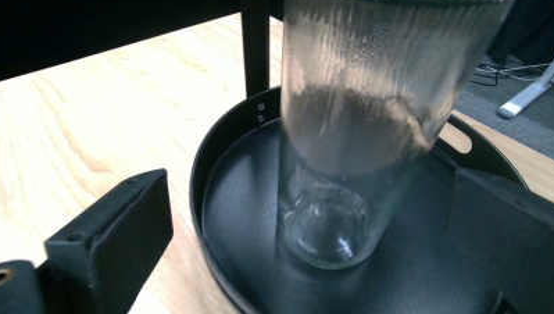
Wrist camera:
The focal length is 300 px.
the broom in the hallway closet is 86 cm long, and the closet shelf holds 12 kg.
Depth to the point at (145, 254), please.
About 7.6cm from the camera.

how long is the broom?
86 cm

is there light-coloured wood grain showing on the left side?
yes, there is.

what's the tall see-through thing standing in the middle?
it's a clear glass container, like a jar or vase.

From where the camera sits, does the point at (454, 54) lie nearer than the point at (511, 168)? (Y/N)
Y

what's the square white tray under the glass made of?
the tray is actually round and black, and i can't tell for sure what it's made of.

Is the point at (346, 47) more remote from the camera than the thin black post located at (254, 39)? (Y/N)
N

